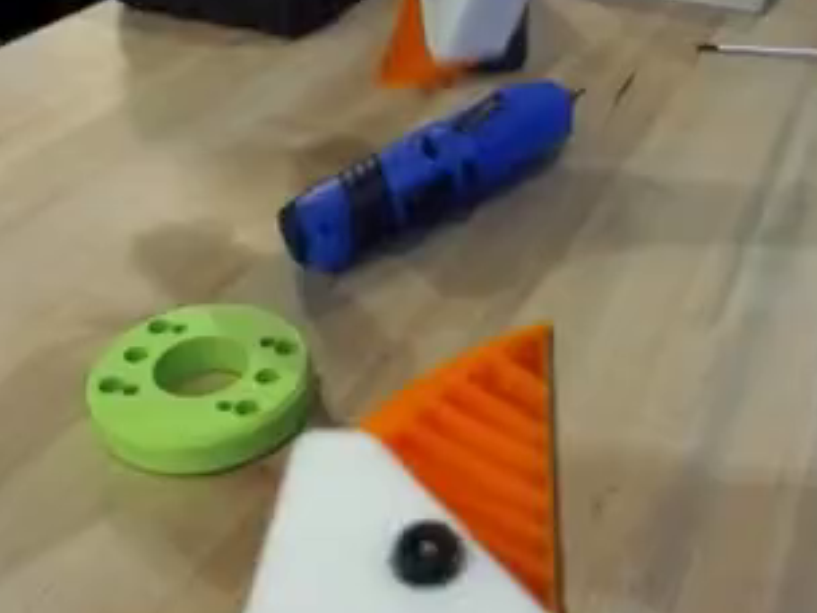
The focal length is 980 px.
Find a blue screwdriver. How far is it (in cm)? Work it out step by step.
Position in the image: (450, 165)
Edges: (414, 132), (455, 214)
Size in pixels = sqrt((455 - 414)^2 + (214 - 132)^2) = 92 px
True size ≈ 4.8 cm
Depth = focal length * true size / size in pixels = 980 * 4.8 / 92 = 51.1 cm
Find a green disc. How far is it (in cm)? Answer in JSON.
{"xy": [197, 380], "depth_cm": 42.0}
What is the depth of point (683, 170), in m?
0.596
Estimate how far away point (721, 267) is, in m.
0.515
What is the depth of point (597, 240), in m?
0.528
